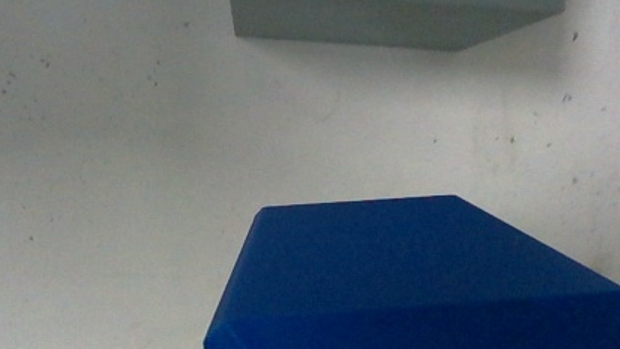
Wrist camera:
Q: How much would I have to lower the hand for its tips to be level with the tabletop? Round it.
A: About 14 cm
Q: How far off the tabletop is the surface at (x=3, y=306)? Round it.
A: About 0 cm
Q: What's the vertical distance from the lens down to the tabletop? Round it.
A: About 23 cm
